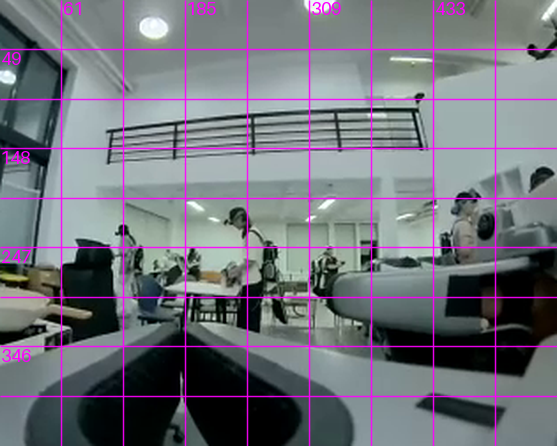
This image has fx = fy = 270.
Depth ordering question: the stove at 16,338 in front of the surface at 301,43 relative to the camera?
yes
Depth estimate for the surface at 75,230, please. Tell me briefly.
Its depth is about 12.1 ft.
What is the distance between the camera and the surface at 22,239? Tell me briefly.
Roughly 9.2 ft from the viewpoint.
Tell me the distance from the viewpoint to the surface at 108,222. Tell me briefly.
It's about 15.6 ft away.
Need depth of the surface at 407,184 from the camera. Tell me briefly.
Looks like 16.0 ft.
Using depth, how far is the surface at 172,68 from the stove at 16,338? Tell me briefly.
Best guess: 18.7 ft.
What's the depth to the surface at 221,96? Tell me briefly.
About 15.6 ft from the camera.
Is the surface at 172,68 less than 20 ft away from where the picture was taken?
yes
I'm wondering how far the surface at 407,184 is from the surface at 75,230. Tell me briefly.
Approximately 19.4 ft.
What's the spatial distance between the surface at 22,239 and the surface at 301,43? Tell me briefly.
20.5 ft
